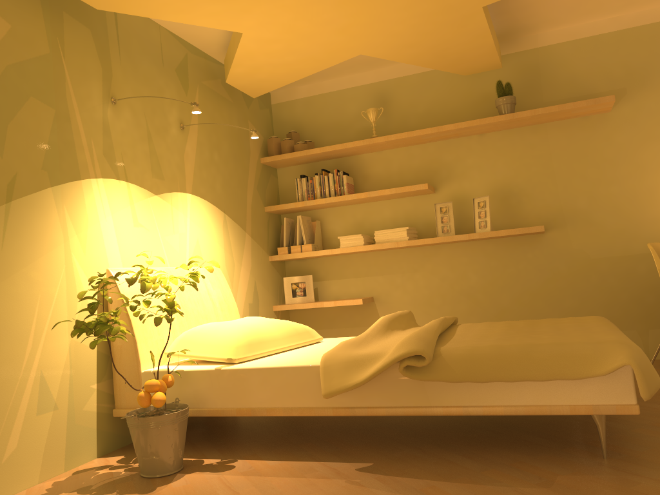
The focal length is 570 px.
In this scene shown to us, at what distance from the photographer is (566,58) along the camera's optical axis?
13.5 ft

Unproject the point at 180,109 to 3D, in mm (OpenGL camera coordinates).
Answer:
(-952, 878, -3646)

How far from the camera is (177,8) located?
9.36ft

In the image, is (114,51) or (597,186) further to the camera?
(597,186)

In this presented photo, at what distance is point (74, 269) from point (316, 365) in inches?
48.8

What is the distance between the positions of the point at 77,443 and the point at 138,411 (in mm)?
373

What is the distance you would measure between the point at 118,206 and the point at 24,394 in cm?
106

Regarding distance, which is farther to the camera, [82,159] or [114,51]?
[114,51]

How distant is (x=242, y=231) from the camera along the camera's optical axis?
4.23m

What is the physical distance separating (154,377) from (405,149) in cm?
271

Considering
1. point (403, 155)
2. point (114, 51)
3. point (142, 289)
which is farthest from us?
point (403, 155)

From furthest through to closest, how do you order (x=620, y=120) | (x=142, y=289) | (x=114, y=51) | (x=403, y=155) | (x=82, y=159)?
(x=403, y=155) → (x=620, y=120) → (x=114, y=51) → (x=82, y=159) → (x=142, y=289)

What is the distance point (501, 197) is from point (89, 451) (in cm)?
318

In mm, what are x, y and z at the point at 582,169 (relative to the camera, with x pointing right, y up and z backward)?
(1800, 559, -4077)

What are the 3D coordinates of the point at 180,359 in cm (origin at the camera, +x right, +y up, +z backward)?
(-79, -59, -303)

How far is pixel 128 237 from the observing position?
3.06 metres

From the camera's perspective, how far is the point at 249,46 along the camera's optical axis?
338 cm

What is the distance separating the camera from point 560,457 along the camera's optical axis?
83.4 inches

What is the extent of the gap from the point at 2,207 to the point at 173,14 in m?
1.29

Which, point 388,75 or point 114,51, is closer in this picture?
point 114,51

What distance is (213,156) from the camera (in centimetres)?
395

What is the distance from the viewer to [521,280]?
4203 mm

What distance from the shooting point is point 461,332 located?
2769 millimetres
